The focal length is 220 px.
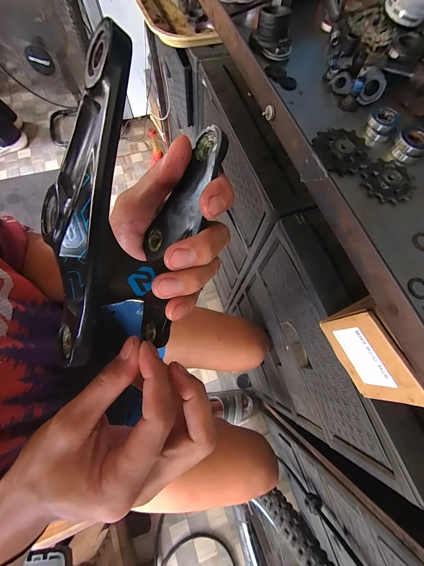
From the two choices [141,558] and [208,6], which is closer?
[208,6]

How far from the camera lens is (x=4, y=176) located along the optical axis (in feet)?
4.129

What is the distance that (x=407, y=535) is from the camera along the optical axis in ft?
0.842

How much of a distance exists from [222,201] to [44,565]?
0.720 meters

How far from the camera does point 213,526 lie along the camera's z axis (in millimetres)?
781

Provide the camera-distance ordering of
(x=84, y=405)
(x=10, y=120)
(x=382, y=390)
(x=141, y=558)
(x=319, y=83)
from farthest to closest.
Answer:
(x=10, y=120) → (x=141, y=558) → (x=319, y=83) → (x=382, y=390) → (x=84, y=405)

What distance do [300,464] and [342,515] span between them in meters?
0.165

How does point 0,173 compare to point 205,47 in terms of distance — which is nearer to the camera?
point 205,47

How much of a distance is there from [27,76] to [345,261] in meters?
1.956

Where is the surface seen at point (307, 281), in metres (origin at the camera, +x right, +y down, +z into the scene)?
(0.129, -0.002, 0.297)

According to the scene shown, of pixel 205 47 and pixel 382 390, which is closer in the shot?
pixel 382 390

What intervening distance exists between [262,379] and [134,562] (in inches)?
29.09

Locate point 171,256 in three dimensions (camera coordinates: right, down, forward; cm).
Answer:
(-2.5, -1.6, 13.7)

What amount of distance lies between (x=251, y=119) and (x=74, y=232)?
39.4 centimetres

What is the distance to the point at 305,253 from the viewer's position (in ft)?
1.005

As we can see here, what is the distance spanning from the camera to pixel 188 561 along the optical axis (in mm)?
752

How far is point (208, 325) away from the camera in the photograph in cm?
48.1

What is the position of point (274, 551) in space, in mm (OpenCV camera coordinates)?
(201, 853, 690)

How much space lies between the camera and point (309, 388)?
393 millimetres

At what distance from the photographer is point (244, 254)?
1.667 feet

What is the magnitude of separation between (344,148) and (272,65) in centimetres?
14.3

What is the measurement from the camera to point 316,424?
0.412 metres

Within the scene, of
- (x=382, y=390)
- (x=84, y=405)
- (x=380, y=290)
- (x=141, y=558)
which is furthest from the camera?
(x=141, y=558)
